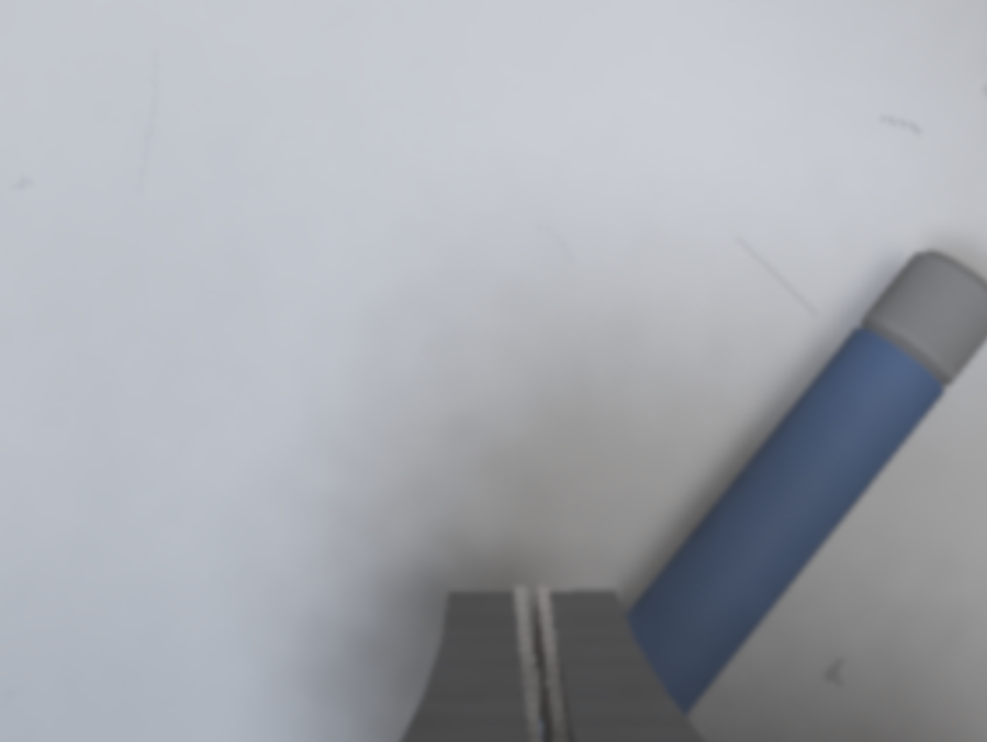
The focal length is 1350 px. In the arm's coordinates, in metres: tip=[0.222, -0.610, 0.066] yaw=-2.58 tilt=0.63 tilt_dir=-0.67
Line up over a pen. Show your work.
Pen: pixel (806, 481)
Spot straight below the gripper: (571, 613)
Error right in the picture: about 0.025 m
Error up in the picture: about 0.013 m
Picture right, in the arm's axes = (cos(yaw), sin(yaw)) = (cos(-2.58), sin(-2.58)) = (-0.846, -0.533)
Picture up, in the arm's axes = (-sin(yaw), cos(yaw)) = (0.533, -0.846)
Move = error right * picture right + error up * picture up = 0.025 * (-0.846, -0.533) + 0.013 * (0.533, -0.846) = (-0.014, -0.024) m
New position = tip + move = (0.222, -0.610) + (-0.014, -0.024) = (0.208, -0.634) m
Distance to move = sqrt((-0.014)^2 + (-0.024)^2) = 0.028 m
Already lined up (within 0.02 m)? 0.028 >= 0.02, so no
